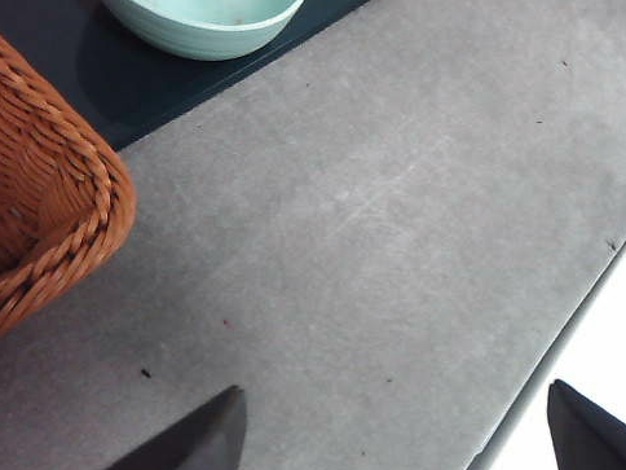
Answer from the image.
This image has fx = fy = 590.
**Question:** Would swinging the camera left bring the rectangular tray near (128,88) closer to the middle of the image?
**Answer:** yes

**Question:** Is the bowl near (212,4) closer to the left or right edge of the photo?
**Answer:** left

